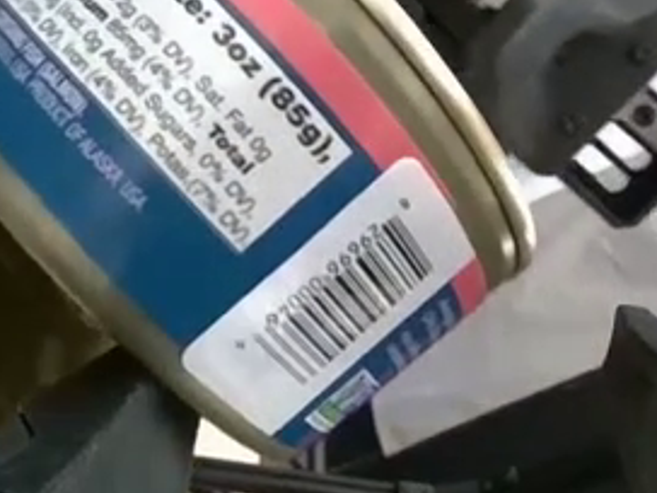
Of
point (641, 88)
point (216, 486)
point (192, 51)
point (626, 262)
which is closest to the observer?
point (192, 51)

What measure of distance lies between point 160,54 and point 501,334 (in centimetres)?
278.5

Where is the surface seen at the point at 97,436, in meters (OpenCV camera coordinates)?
(-0.020, 0.017, 0.070)

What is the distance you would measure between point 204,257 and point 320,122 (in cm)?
1.9

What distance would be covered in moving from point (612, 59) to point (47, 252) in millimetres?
166

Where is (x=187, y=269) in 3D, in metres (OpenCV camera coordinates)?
(-0.015, 0.002, 0.085)

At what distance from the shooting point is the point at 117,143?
0.082 meters

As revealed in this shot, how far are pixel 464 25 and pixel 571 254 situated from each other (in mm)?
2756

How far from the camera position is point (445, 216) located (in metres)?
0.092

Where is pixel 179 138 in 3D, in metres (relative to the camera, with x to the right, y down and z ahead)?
(-0.016, -0.011, 0.082)

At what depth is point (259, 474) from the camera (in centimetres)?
68.6

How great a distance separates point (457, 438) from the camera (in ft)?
8.515

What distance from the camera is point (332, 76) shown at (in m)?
0.083

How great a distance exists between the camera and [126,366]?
0.086 meters

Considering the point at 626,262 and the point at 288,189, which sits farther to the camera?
the point at 626,262

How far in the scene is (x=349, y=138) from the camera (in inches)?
3.35

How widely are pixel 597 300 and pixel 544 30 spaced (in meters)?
2.668

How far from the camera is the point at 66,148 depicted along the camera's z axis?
8.3 centimetres

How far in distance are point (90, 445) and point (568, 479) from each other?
679 mm

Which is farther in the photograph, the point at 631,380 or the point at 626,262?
the point at 626,262

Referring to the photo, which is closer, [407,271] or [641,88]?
[407,271]

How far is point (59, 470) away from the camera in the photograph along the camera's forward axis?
0.064 meters

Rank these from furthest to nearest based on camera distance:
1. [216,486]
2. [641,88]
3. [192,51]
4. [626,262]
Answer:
[626,262]
[216,486]
[641,88]
[192,51]
